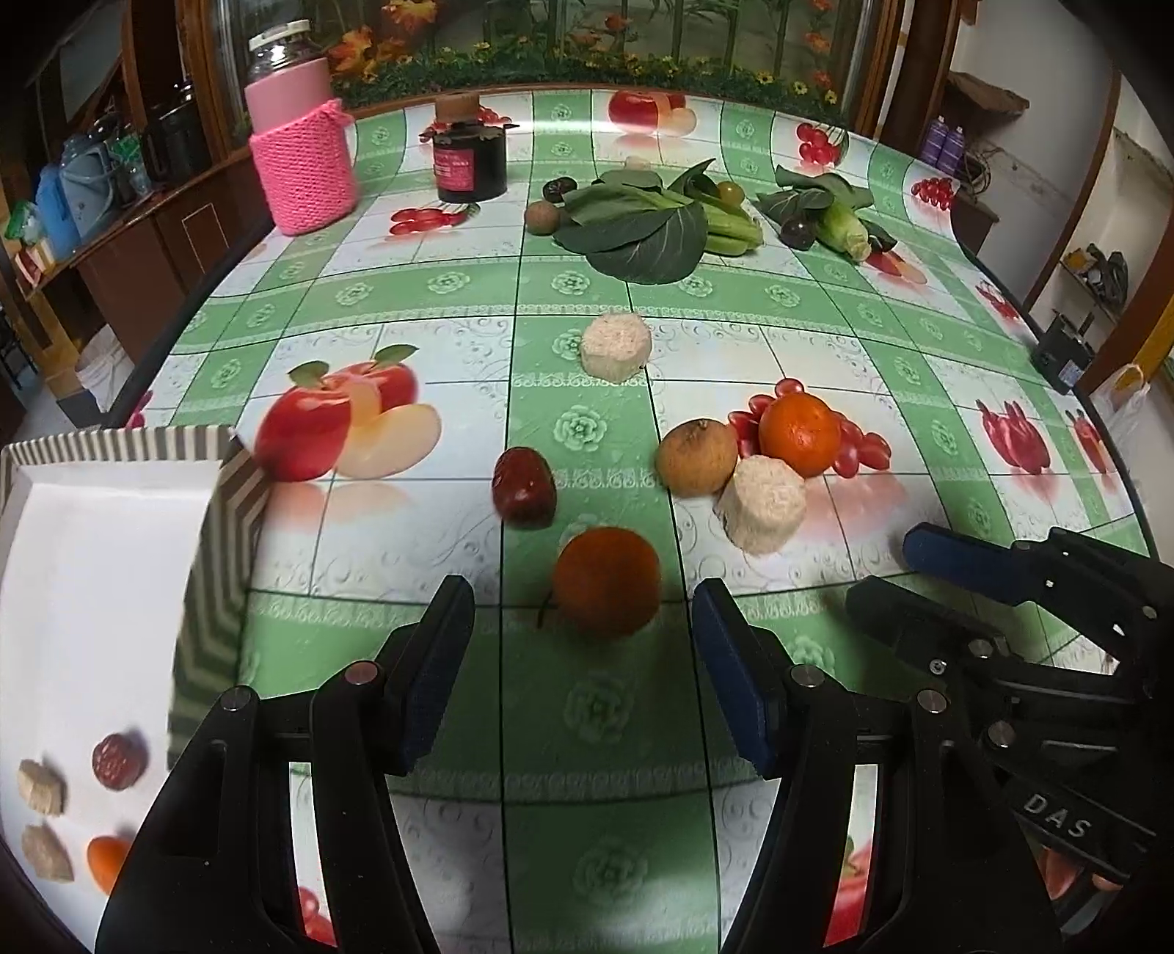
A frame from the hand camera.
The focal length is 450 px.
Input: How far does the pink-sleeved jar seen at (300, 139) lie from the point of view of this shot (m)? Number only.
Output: 0.210
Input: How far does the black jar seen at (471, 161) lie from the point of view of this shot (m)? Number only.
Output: 0.267
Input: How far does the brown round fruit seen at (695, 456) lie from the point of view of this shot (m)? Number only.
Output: 0.143
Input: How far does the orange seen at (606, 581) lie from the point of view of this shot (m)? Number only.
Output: 0.115
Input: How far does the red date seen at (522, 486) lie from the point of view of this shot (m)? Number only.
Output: 0.141
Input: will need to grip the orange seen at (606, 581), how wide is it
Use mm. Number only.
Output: 30
